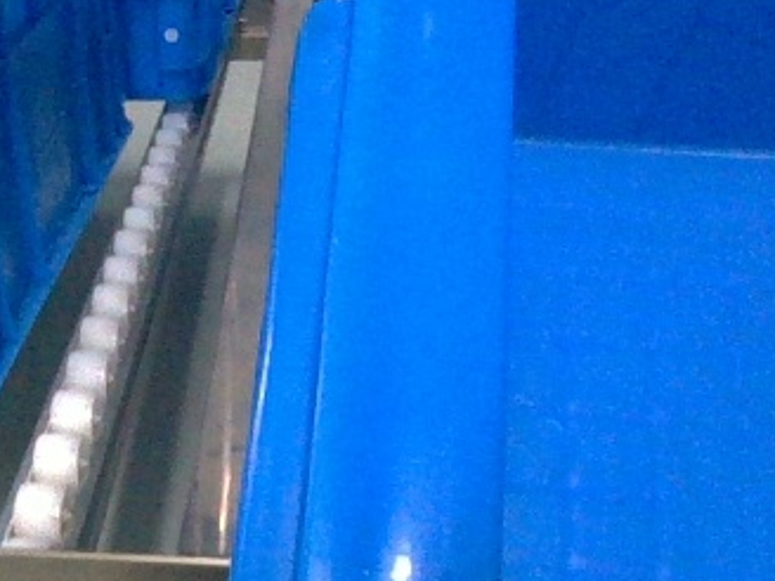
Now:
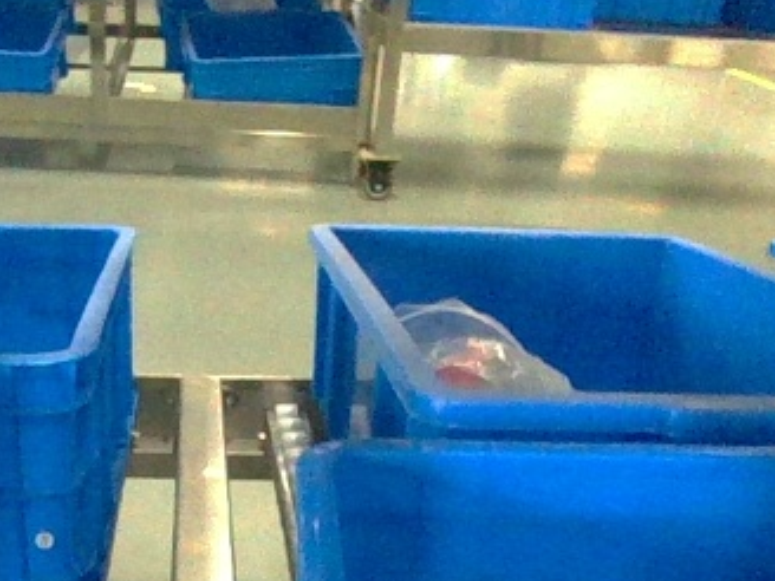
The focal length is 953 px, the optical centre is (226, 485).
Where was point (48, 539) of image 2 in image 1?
[174, 34]
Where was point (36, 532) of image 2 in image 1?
[165, 28]
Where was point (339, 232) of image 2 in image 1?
out of view
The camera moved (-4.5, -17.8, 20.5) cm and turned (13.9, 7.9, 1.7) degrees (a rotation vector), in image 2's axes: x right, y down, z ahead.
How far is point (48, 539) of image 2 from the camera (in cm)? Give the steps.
In image 1: (174, 34)
Lens distortion: small
Corrected for the turn = (174, 34) rotated by (-13.9, -7.9, -1.7) degrees = (40, 291)
Parallax in y = 291 − 539 = -248 px
Pixels from centre = 291 − 485 = -194 px
Depth = (focal length × move down − pixels from centre × move ahead) ÷ parallax = (953 × (-17.8) − (-194) × 20.5) ÷ (-248) = (-16963.4 − (-3977)) ÷ (-248) = -12986.4 ÷ (-248) = 52.4 cm
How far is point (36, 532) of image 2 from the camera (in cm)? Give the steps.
In image 1: (165, 28)
Lens distortion: small
Corrected for the turn = (165, 28) rotated by (-13.9, -7.9, -1.7) degrees = (31, 286)
Parallax in y = 286 − 532 = -246 px
Pixels from centre = 286 − 485 = -199 px
Depth = (focal length × move down − pixels from centre × move ahead) ÷ parallax = (953 × (-17.8) − (-199) × 20.5) ÷ (-246) = (-16963.4 − (-4079.5)) ÷ (-246) = -12883.9 ÷ (-246) = 52.4 cm
